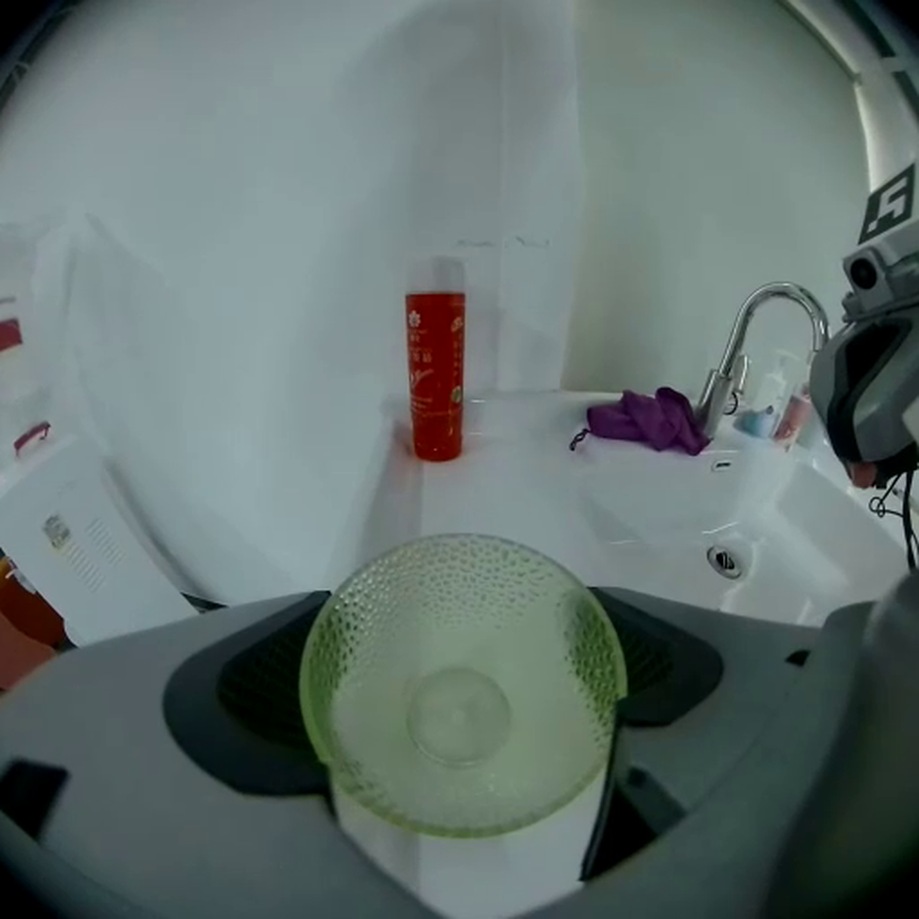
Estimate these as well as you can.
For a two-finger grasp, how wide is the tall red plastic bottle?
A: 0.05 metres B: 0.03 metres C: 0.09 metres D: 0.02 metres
A: 0.05 metres
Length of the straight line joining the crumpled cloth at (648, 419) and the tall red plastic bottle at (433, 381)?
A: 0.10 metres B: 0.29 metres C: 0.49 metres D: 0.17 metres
B: 0.29 metres
